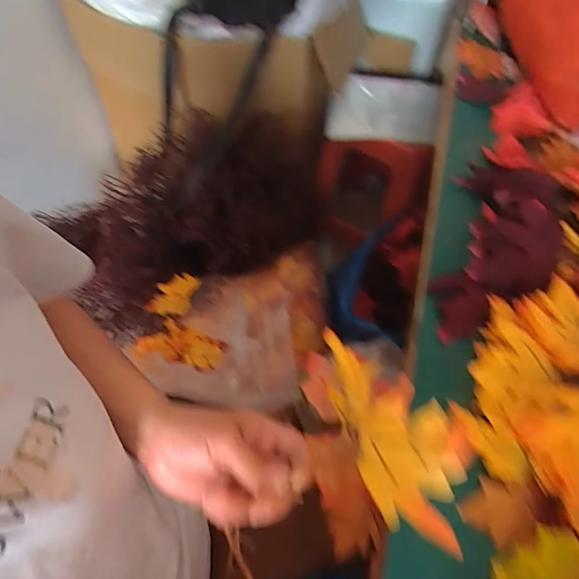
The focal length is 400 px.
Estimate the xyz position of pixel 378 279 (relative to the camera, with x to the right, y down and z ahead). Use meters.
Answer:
(0.225, -0.026, 1.016)

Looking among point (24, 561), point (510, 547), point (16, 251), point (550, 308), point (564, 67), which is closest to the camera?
point (24, 561)

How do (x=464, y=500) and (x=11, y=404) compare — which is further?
(x=464, y=500)

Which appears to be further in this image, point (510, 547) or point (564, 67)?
point (564, 67)

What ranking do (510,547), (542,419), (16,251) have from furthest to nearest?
(542,419)
(510,547)
(16,251)

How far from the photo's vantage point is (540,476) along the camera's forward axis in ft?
1.045

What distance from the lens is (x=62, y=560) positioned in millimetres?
230

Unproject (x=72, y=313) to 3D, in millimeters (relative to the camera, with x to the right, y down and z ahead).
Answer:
(-199, 22, 366)

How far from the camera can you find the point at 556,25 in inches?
23.39

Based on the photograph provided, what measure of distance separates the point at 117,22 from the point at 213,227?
54.5 centimetres

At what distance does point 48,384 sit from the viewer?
252 mm

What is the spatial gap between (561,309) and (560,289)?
19mm

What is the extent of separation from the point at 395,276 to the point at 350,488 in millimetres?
685

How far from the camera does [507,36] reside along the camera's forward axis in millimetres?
715

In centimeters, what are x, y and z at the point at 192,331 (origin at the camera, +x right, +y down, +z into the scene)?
(-21.9, 9.5, 90.7)

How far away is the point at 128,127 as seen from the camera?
1287mm

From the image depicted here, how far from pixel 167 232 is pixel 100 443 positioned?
2.747 ft

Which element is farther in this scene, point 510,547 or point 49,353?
point 510,547

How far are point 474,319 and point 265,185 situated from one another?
2.962 feet

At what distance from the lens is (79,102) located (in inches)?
50.17

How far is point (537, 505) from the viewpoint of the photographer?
1.008 feet

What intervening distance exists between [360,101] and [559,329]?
2.846ft

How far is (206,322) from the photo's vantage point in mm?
917
